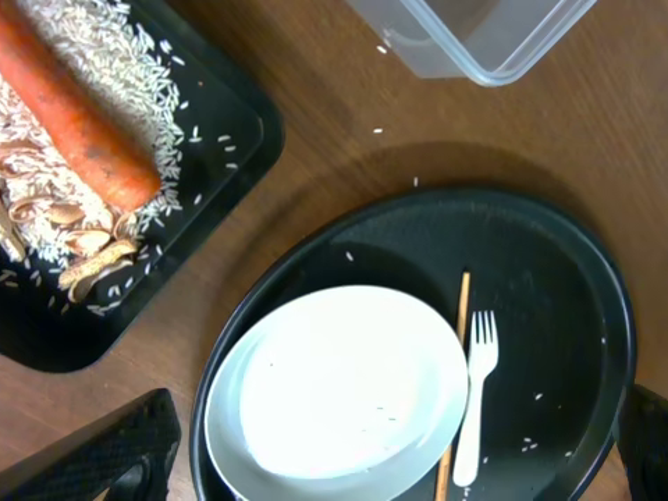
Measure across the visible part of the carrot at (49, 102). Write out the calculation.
True span ~ 2.5 cm
Opposite edges: (35, 115), (75, 80)
Span in the image = sqrt((75 - 35)**2 + (115 - 80)**2) = 53 px
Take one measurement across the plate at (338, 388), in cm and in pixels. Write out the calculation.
True span ~ 18.6 cm
Opposite edges: (210, 393), (466, 393)
Span in the image = 466 - 210 = 256 px
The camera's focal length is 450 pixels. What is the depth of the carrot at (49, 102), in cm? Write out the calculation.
Depth = focal length * true span / span in the image = 450 * 2.5 / 53 = 21.2 cm
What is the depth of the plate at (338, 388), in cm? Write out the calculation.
Depth = focal length * true span / span in the image = 450 * 18.6 / 256 = 32.7 cm
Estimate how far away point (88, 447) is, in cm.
6.9
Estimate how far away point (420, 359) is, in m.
0.347
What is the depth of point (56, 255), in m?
0.248
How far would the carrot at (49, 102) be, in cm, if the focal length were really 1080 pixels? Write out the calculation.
Depth = focal length * true span / span in the image = 1080 * 2.5 / 53 = 50.9 cm
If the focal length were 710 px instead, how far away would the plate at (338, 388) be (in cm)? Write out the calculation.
Depth = focal length * true span / span in the image = 710 * 18.6 / 256 = 51.6 cm
